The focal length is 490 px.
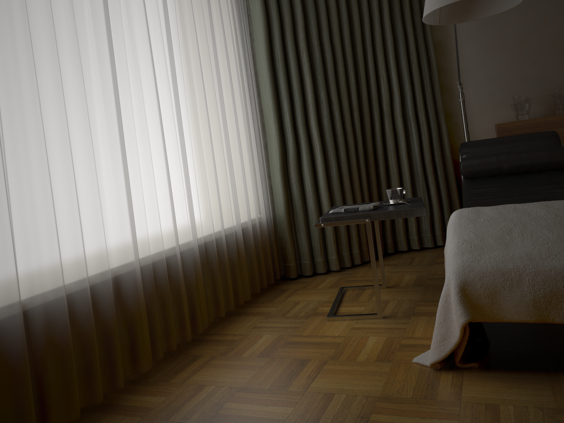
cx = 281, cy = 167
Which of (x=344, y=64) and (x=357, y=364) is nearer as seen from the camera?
(x=357, y=364)

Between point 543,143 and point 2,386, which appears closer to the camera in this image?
point 2,386

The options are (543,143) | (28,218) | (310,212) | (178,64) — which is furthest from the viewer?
(310,212)

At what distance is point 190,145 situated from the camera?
2.54m

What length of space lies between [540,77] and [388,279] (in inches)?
82.2

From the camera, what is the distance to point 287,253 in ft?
11.1

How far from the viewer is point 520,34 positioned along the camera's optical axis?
3.85m

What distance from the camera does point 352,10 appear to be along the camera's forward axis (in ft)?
12.0

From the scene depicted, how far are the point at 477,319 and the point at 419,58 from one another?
2639 mm

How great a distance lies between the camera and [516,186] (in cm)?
282

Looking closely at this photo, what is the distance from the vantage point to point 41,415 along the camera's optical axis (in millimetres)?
1608

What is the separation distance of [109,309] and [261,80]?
6.46ft

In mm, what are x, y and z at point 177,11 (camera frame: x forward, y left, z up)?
(2605, 559, 838)

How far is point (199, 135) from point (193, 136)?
4 cm

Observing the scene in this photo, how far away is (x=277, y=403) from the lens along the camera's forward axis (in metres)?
1.66

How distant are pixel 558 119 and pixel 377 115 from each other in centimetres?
124

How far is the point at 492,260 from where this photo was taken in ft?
5.62

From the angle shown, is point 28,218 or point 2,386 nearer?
point 2,386

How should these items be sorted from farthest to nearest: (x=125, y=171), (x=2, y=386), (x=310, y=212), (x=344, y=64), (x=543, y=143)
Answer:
(x=344, y=64), (x=310, y=212), (x=543, y=143), (x=125, y=171), (x=2, y=386)

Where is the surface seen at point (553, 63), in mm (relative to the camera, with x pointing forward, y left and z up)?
(3771, -2107, 807)

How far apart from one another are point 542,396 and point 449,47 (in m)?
3.14

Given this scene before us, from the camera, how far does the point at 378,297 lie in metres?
2.37

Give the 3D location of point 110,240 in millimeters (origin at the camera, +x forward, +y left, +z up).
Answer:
(1977, 697, -295)
